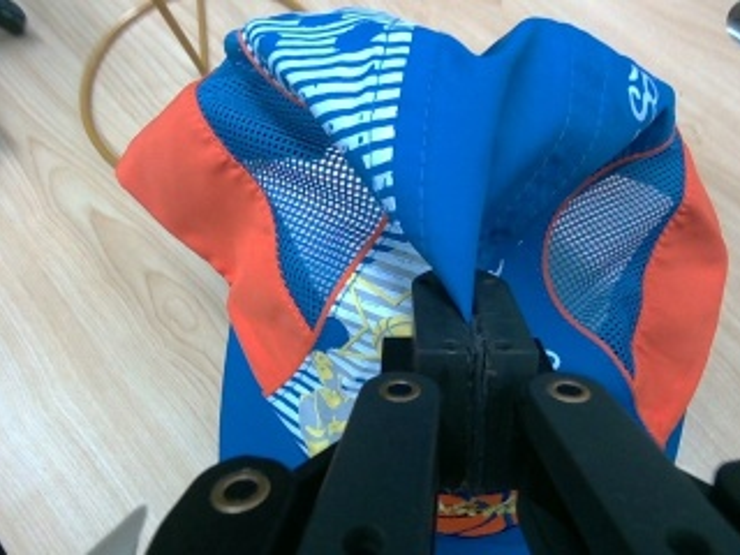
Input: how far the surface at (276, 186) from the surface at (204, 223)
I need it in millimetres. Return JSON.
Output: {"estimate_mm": 32}
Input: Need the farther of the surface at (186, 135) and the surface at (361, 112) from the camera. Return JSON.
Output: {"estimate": "surface at (186, 135)"}
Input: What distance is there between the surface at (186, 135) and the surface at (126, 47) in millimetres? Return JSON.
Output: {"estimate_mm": 262}
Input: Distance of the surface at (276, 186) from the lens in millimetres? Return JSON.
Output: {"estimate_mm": 138}
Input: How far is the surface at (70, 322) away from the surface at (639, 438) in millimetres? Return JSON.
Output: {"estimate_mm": 301}
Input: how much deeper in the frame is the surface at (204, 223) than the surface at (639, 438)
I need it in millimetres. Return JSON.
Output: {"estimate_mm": 100}
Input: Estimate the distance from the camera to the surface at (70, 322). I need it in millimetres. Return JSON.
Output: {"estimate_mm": 288}
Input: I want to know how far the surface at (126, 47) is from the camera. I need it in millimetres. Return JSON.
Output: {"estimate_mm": 347}
